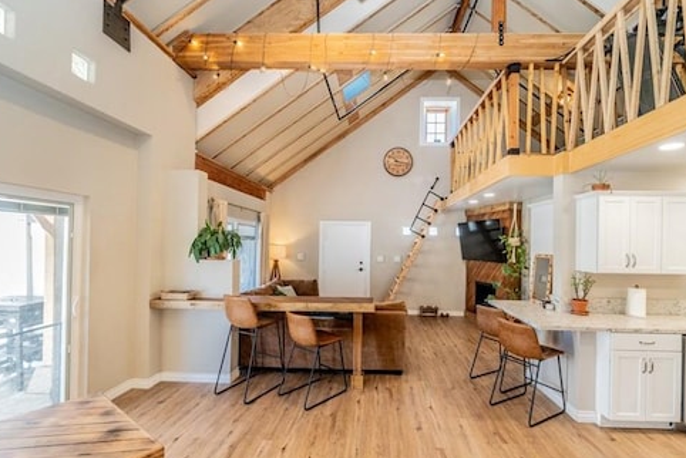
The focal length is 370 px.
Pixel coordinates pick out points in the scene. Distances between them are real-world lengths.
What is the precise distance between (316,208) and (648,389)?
21.9 feet

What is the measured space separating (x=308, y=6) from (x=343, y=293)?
5830 millimetres

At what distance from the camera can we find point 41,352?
10.4 ft

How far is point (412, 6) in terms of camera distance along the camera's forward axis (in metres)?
5.49

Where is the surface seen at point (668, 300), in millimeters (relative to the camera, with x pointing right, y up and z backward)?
(3351, -740, -3566)

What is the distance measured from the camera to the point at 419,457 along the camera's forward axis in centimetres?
269

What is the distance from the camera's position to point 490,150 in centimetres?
499

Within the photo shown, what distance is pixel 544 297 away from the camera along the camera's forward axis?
4.84 m

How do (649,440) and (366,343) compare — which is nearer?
(649,440)

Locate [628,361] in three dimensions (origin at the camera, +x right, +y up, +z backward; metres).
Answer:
(2.50, -1.16, -3.04)

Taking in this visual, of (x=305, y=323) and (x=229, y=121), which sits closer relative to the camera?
(x=305, y=323)

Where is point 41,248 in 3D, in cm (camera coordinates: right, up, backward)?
(-244, -16, -318)

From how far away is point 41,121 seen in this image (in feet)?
9.80

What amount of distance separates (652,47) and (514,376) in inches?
142

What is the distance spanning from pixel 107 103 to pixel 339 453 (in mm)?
3518

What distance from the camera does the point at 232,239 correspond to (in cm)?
433

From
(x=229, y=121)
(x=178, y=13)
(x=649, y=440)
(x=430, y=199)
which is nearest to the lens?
(x=649, y=440)

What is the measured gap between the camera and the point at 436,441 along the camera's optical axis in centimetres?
290

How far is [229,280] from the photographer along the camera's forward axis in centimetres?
435

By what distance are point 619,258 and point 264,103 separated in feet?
15.0

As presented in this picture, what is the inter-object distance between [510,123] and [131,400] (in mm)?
4973

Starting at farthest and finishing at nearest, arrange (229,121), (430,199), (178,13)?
(430,199) → (229,121) → (178,13)
